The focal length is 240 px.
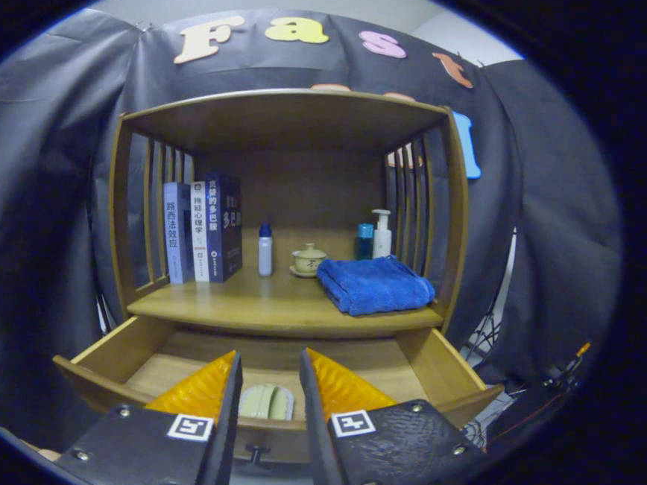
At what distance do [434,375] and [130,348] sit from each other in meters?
0.50

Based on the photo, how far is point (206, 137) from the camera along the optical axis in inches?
18.25

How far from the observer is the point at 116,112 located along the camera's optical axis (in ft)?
1.53

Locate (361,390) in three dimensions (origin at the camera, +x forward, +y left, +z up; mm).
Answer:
(88, -20, -72)

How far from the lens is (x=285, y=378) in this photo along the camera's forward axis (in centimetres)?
34.4

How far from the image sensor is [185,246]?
0.47 metres

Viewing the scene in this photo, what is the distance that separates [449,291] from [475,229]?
1.840 ft

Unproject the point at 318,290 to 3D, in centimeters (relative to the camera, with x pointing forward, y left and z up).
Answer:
(48.4, 0.8, -11.1)

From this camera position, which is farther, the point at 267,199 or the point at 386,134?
the point at 267,199

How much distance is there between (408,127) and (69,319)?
0.99 m

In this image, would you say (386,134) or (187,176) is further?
(187,176)

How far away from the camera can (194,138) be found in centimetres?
45.3

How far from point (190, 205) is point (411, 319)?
0.53 m

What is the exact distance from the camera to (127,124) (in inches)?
11.17

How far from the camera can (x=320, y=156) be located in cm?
65.0

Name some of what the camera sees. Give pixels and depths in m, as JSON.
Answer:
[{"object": "saucer", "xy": [303, 274], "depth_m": 0.562}, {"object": "folded blue towel", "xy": [376, 284], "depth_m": 0.384}, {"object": "blue cap", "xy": [265, 230], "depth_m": 0.567}, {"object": "countertop", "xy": [250, 304], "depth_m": 0.389}, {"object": "blue container", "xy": [364, 241], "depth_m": 0.606}]

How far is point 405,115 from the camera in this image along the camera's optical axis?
36.7cm

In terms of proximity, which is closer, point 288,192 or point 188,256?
point 188,256
